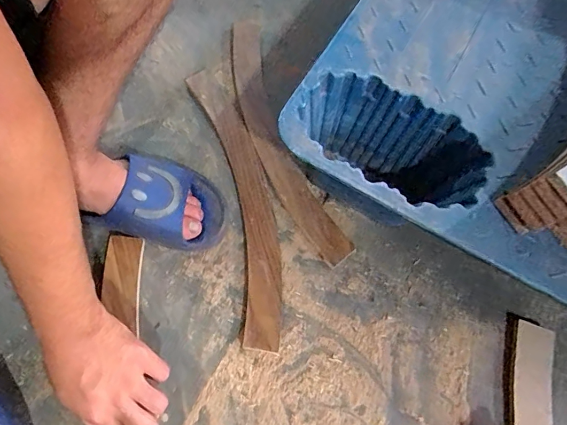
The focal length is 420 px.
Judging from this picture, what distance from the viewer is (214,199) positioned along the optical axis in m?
0.589

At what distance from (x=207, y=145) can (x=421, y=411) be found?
46.1 cm

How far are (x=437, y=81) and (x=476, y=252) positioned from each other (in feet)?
0.748

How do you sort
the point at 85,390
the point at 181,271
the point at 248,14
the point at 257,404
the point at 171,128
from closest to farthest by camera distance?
the point at 85,390 < the point at 257,404 < the point at 181,271 < the point at 171,128 < the point at 248,14

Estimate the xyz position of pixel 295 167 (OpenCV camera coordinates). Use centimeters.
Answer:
(1.7, -6.7, 63.6)

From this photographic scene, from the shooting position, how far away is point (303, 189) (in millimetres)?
627

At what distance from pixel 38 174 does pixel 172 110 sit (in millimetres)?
401

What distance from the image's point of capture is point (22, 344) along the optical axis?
497mm

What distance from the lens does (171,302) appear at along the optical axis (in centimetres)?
54.3

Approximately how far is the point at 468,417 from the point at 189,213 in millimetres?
429

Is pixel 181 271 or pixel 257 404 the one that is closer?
pixel 257 404

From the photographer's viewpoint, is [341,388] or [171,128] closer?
[341,388]

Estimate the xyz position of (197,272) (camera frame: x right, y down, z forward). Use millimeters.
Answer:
(-117, 81, 562)

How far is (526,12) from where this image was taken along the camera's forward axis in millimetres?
639

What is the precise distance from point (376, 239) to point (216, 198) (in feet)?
0.764

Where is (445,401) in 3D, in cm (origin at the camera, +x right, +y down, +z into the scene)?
(19.8, 23.2, 53.7)

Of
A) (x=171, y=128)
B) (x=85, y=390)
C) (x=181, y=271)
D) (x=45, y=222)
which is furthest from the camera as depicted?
(x=171, y=128)

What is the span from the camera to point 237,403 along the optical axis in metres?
0.507

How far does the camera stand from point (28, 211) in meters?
0.297

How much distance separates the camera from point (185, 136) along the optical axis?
2.115 ft

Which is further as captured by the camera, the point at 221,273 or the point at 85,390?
the point at 221,273

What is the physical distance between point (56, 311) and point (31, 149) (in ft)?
0.547

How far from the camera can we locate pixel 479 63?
0.588 m
